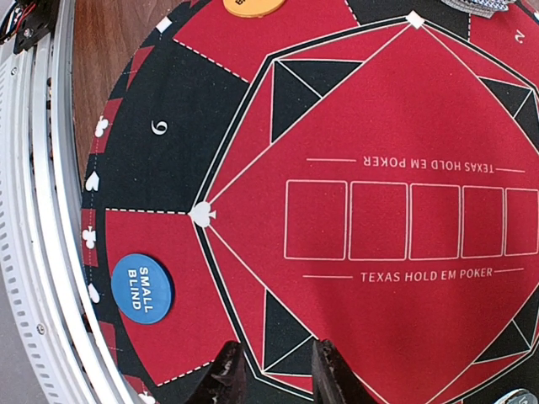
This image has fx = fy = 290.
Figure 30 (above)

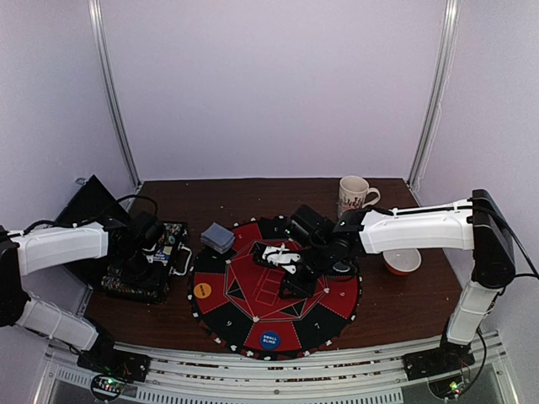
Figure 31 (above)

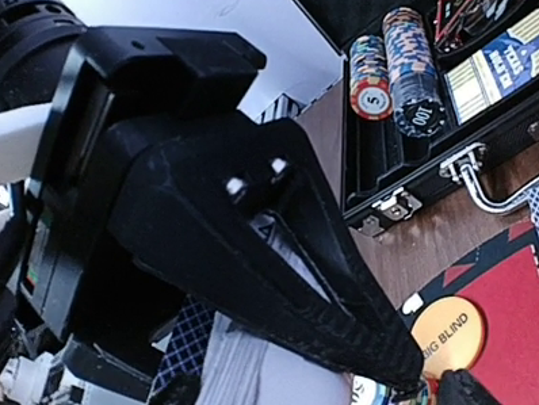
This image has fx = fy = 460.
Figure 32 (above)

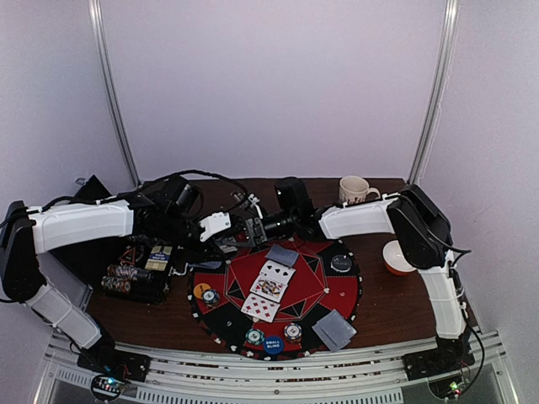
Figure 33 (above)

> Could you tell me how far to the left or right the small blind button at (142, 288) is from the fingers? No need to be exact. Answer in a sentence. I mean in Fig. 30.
With respect to the gripper tips, the lateral displacement of the small blind button at (142, 288) is 0.09 m left.
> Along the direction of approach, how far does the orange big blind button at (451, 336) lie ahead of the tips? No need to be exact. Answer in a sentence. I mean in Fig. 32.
Projected onto the approach axis, the distance from the fingertips to the orange big blind button at (451, 336) comes to 0.11 m.
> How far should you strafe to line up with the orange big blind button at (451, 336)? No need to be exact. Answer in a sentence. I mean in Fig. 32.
Measured sideways from the fingers, the position of the orange big blind button at (451, 336) is 0.07 m right.
